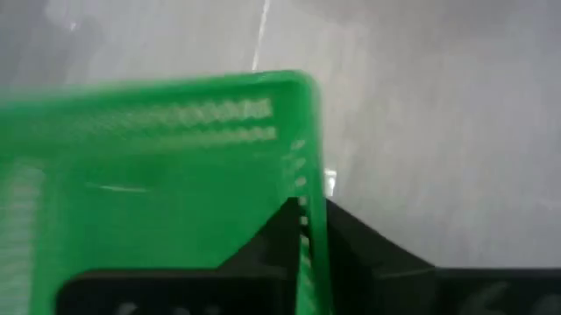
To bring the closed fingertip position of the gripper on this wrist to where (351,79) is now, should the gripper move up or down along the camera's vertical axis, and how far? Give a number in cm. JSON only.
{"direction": "up", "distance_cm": 6.4}

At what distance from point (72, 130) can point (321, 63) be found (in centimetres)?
13.9

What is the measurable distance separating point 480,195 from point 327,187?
0.260 ft

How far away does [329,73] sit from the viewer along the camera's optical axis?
0.157 metres

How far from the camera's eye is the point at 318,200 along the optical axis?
0.096 metres

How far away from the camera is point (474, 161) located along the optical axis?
14.8cm

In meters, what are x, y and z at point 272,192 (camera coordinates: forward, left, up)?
(0.145, 0.005, -0.017)

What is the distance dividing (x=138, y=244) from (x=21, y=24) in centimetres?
14.8

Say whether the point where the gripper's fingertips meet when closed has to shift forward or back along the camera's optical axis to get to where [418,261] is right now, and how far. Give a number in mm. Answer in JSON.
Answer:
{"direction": "back", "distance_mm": 48}

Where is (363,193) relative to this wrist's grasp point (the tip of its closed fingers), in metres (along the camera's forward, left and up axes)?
(0.037, -0.031, 0.002)

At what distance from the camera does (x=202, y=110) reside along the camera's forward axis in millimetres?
147

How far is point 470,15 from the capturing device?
0.161 meters

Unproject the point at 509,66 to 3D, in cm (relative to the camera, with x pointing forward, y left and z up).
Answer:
(15.6, -12.6, 5.2)

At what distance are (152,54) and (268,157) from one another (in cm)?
9.1

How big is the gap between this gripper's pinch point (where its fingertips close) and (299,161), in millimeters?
41

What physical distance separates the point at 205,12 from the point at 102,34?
0.062 m

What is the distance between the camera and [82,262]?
142mm

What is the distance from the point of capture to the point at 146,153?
0.486 ft

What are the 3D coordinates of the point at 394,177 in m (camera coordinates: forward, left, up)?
(0.148, -0.058, -0.009)

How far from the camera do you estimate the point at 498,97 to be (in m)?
0.153

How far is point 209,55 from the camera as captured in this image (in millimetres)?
160

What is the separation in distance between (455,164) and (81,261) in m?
0.199
